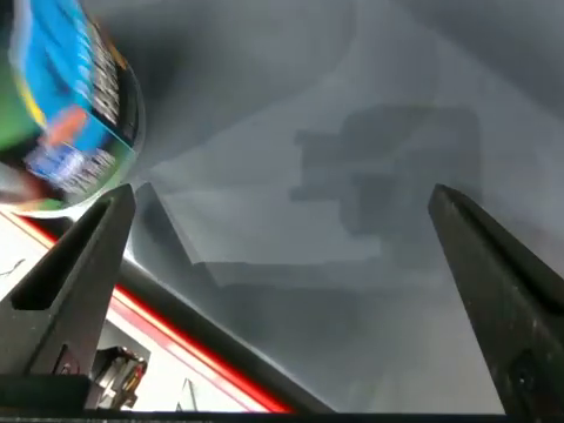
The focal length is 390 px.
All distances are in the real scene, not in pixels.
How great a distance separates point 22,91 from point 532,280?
118 millimetres

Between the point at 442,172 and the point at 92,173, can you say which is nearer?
the point at 92,173

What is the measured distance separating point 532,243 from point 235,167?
0.378 ft

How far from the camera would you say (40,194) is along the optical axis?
0.11 metres

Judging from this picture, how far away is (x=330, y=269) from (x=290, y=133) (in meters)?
0.05

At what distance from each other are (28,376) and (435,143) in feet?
0.48

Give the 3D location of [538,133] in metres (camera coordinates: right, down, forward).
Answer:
(0.100, -0.030, 0.158)

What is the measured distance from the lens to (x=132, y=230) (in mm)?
134

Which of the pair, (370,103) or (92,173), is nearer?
(92,173)

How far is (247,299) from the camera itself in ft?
0.44

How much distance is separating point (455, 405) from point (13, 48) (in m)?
0.17

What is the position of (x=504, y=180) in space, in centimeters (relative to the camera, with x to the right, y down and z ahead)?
(8.5, -1.2, 15.4)

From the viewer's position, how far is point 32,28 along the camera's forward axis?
75 millimetres

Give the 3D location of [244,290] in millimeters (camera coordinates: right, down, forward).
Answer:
(-13, 28, 136)

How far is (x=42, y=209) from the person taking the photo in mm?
119

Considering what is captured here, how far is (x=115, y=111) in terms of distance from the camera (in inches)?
4.51

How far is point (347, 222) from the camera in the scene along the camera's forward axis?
0.474 feet

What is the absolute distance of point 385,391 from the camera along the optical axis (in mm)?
139

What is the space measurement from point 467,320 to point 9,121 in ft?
0.51

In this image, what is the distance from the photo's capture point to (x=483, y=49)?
0.523ft
